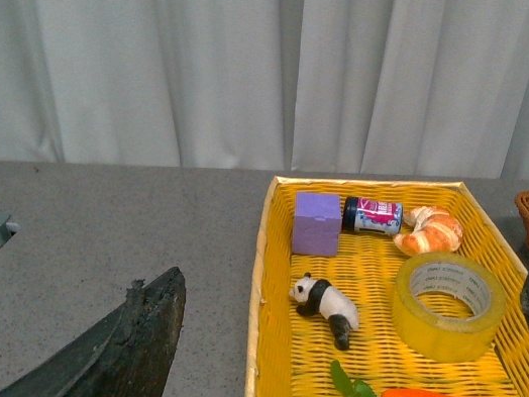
width of the tape in scene (centimetres): 10.3
